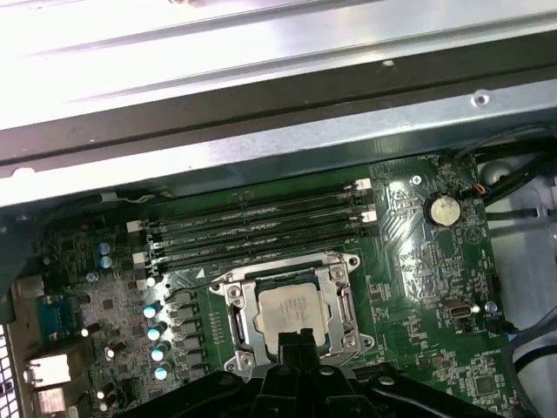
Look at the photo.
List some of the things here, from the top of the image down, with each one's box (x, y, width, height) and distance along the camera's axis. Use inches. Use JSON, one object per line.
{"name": "black cable", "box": [484, 151, 73, 55], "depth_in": 9.6}
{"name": "green computer motherboard", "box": [37, 154, 476, 262], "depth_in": 9.2}
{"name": "black RAM slot", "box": [150, 183, 208, 44], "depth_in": 9.1}
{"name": "black RAM slot", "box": [150, 207, 214, 48], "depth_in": 9.1}
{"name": "black cable", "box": [486, 209, 52, 12], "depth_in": 9.8}
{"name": "black RAM slot", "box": [158, 228, 209, 45], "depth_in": 9.1}
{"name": "cylindrical capacitor", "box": [97, 242, 14, 13], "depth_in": 8.8}
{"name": "metal CPU socket bracket", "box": [210, 252, 164, 121], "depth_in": 8.9}
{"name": "cylindrical capacitor", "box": [99, 256, 13, 13], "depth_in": 8.8}
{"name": "cylindrical capacitor", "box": [145, 276, 18, 11], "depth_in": 8.8}
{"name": "cylindrical capacitor", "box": [143, 301, 19, 18], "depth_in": 8.8}
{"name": "cylindrical capacitor", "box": [147, 321, 21, 20], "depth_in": 8.8}
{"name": "cylindrical capacitor", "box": [81, 322, 20, 15], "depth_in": 8.9}
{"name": "cylindrical capacitor", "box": [151, 341, 20, 20], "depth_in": 8.9}
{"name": "cylindrical capacitor", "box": [105, 341, 21, 18], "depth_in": 8.8}
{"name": "black cable", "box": [514, 345, 43, 29], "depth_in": 9.4}
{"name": "cylindrical capacitor", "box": [154, 361, 19, 20], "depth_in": 8.9}
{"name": "cylindrical capacitor", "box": [97, 382, 19, 18], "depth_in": 8.9}
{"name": "cylindrical capacitor", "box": [99, 392, 18, 20], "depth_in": 8.8}

